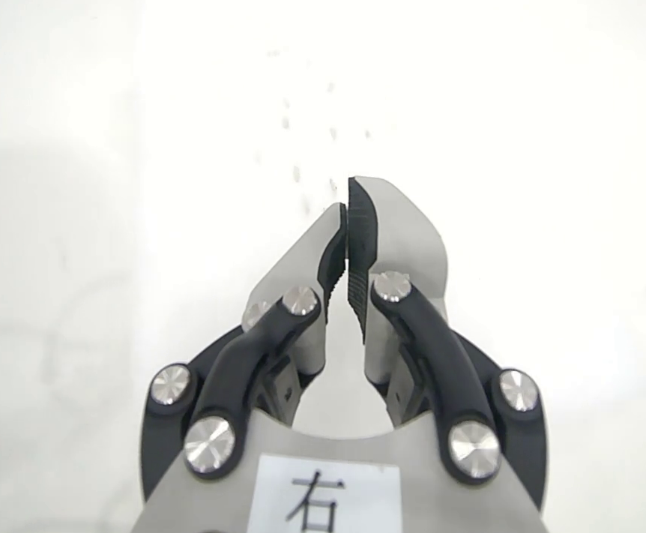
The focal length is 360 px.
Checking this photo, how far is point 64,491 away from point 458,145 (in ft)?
0.823

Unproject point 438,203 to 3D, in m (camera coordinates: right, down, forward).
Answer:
(0.059, -0.032, 0.180)

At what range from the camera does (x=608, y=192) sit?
0.600ft

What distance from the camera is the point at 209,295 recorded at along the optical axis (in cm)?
17.6

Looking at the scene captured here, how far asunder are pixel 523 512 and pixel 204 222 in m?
0.161

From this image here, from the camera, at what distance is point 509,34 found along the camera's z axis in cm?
19.0

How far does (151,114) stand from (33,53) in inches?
3.51

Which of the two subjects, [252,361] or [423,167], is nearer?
[252,361]

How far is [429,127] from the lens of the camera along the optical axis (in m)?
0.184

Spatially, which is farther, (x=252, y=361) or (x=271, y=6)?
(x=271, y=6)

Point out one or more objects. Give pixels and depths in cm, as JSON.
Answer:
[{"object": "white label", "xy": [325, 504], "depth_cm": 5.6}, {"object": "table", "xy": [519, 49], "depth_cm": 18.9}]

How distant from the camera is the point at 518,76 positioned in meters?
0.188

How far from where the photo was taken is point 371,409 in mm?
173

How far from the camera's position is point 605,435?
0.174m

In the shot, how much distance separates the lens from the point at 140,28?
18.7cm

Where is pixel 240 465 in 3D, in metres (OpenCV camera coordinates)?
(-0.013, 0.031, 0.061)

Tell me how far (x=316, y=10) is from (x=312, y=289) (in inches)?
7.21
